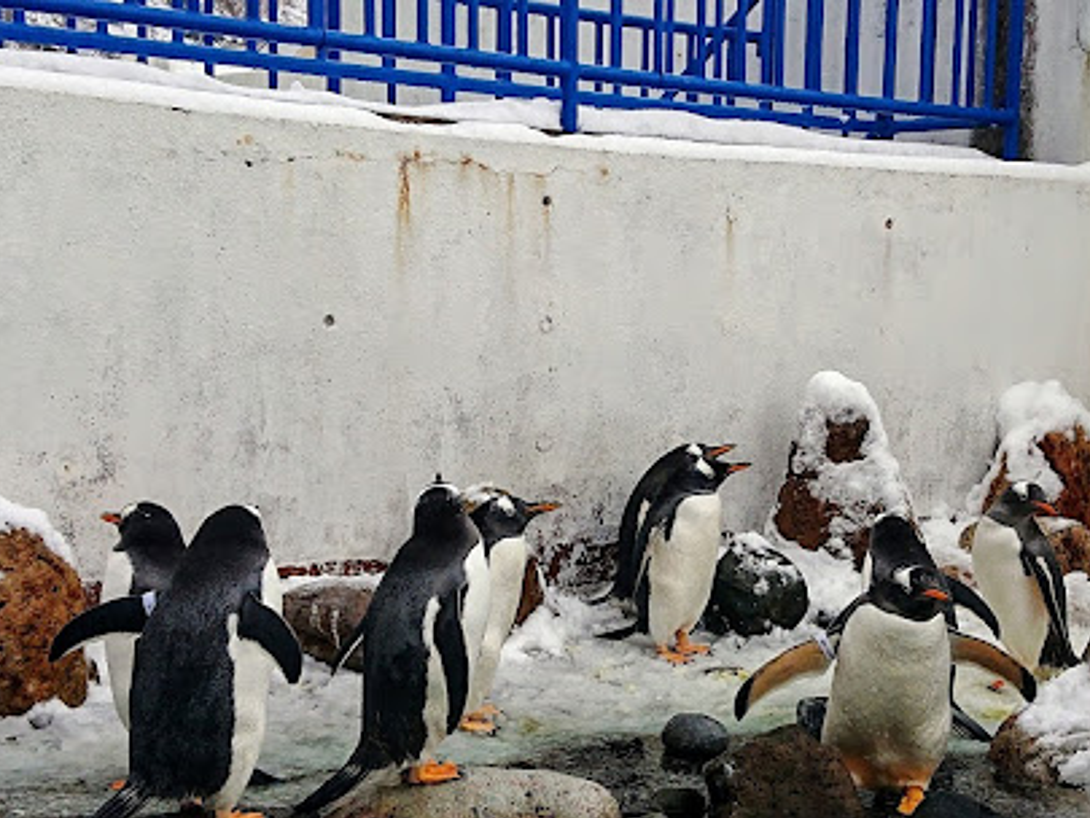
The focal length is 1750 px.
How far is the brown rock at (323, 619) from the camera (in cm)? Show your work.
Edges: (329, 578), (329, 666)
True span ≈ 27.2 cm
Apparent span = 666 − 578 = 88 px
Depth = focal length × true span ÷ apparent span = 1750 × 27.2 ÷ 88 = 540.9 cm
